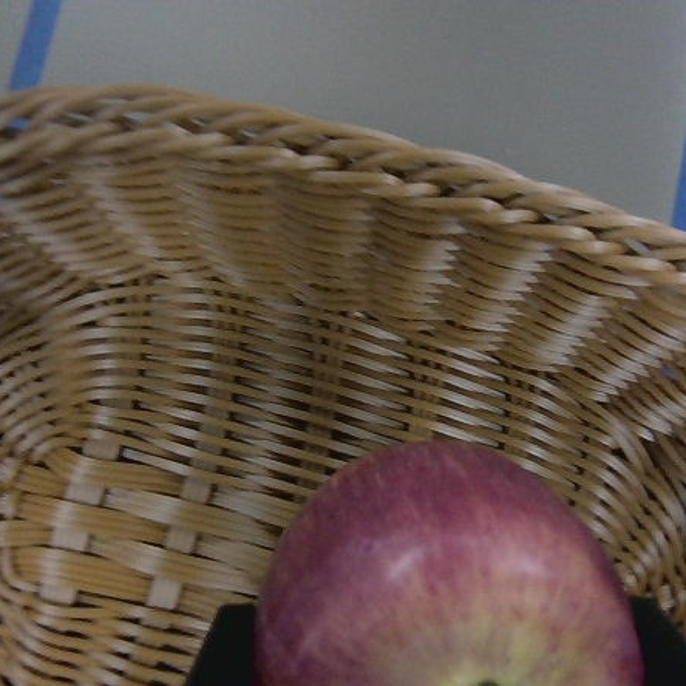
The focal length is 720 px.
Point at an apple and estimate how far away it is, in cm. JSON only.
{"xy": [444, 603], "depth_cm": 12.9}
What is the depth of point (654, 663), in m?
0.130
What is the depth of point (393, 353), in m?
0.231
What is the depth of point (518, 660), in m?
0.130
